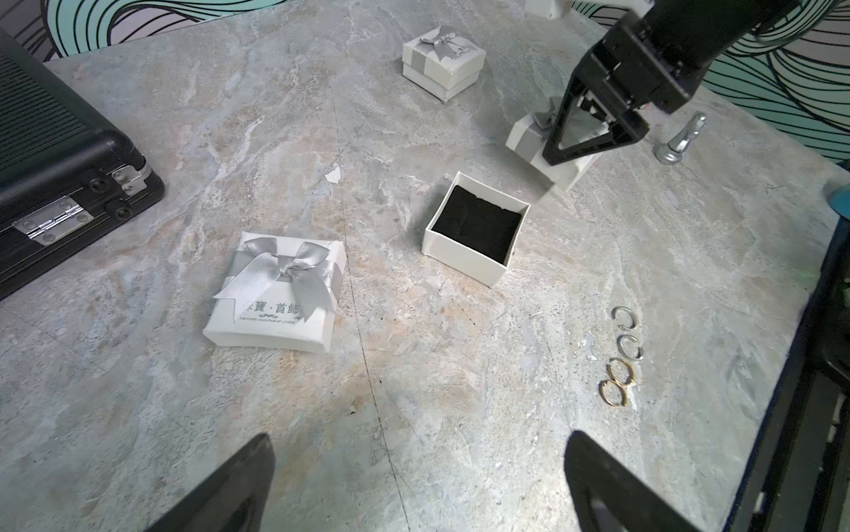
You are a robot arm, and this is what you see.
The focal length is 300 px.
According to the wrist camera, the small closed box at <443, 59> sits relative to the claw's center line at 13.7 cm up.
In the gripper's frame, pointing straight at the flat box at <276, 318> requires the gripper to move down.
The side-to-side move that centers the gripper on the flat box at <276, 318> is 9.3 cm left.
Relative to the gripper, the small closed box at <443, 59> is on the right.
